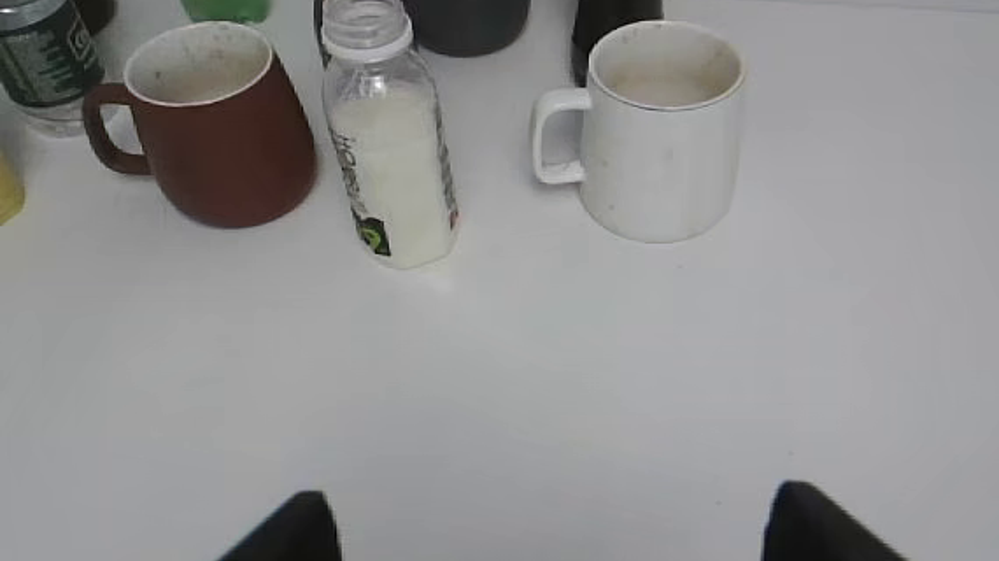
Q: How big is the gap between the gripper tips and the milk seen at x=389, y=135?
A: Approximately 319 millimetres.
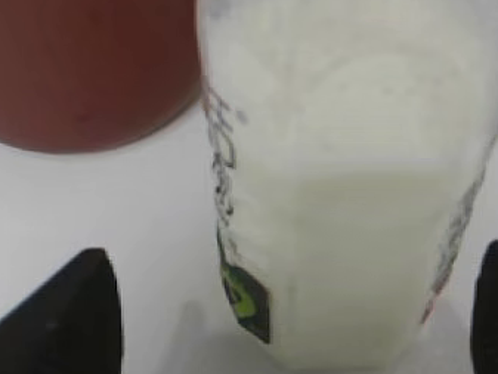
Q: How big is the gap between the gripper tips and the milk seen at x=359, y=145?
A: Approximately 31 millimetres.
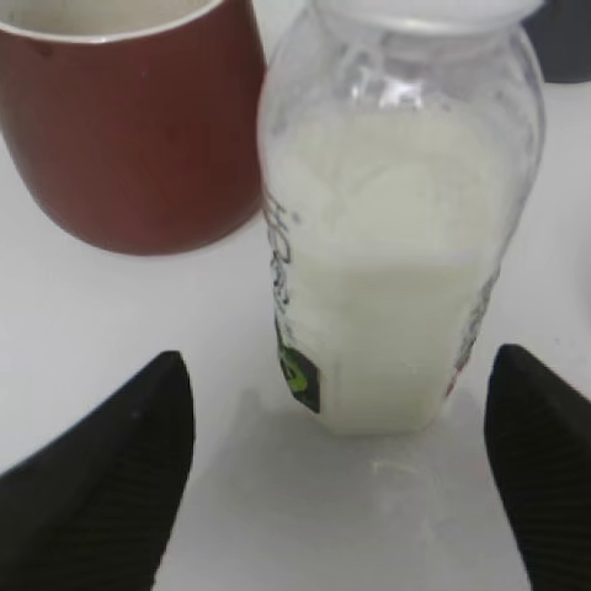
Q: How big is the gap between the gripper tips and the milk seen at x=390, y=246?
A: Approximately 34 millimetres.
